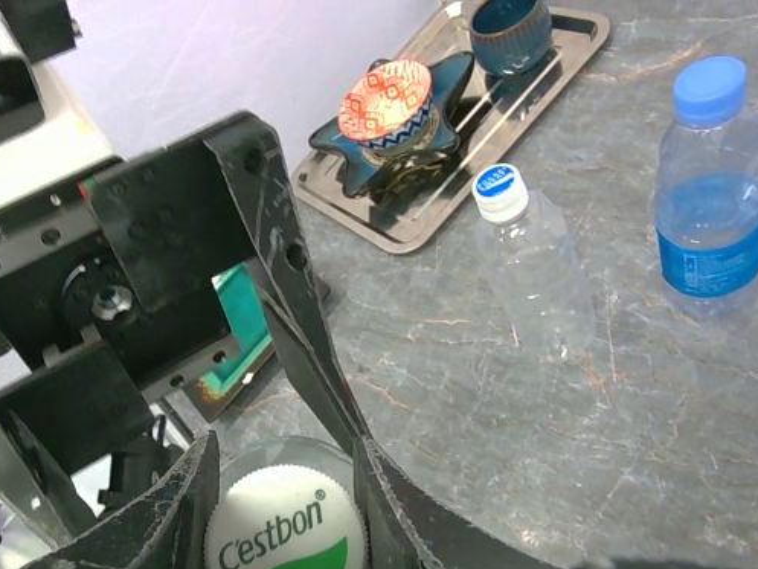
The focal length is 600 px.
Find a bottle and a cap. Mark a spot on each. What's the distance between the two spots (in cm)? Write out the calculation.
Bottle: at (716, 148), depth ≈ 33.4 cm
Cap: at (713, 84), depth ≈ 31.3 cm
Difference across the image ≈ 3.1 cm
Depth difference = 33.4 - 31.3 = 2.1 cm
Distance = sqrt(difference across the image^2 + depth difference^2) = sqrt(3.1^2 + 2.1^2) = 3.7 cm
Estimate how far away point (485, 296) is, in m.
0.586
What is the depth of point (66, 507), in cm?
18.2
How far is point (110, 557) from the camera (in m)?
0.079
